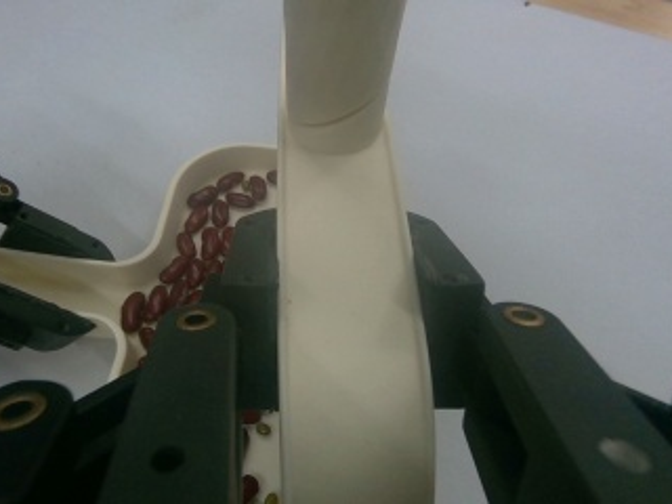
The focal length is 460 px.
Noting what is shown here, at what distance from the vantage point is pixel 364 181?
96 millimetres

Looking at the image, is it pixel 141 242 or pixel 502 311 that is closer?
pixel 502 311

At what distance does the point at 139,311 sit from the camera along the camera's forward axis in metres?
0.179

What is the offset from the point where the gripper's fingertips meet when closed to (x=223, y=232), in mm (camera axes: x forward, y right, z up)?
(92, -51, 16)

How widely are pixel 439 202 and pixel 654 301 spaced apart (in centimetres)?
9.9

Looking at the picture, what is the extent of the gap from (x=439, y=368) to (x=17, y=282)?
17.6cm

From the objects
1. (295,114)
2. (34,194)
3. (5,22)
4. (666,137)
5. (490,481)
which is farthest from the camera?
(5,22)

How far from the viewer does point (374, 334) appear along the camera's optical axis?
0.079 metres

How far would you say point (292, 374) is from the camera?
0.245 feet

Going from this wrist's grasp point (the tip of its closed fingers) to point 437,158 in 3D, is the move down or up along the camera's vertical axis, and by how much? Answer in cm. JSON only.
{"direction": "up", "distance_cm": 5.7}

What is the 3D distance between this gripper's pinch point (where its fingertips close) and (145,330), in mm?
103

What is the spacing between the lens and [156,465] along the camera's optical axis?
48mm

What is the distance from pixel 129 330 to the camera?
0.176m

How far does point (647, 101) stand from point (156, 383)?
1.054ft

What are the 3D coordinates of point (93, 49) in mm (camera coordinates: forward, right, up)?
(308, -171, 143)

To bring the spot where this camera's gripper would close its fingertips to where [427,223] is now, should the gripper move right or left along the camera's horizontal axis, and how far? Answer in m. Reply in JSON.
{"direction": "right", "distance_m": 0.020}

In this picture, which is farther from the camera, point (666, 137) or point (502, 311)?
point (666, 137)

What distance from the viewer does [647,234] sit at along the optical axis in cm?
22.4

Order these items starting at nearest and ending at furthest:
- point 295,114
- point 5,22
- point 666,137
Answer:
point 295,114 → point 666,137 → point 5,22

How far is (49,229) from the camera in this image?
0.552 ft

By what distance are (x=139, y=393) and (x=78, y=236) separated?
14.5cm

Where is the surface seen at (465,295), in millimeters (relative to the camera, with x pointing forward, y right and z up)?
(80, 22, -7)

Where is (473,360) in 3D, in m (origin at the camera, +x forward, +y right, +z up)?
(0.080, 0.023, -0.019)

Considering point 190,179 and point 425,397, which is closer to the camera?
point 425,397

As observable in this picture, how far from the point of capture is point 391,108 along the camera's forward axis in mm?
275

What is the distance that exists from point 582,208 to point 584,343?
7.4 centimetres

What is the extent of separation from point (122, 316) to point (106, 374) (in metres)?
0.025
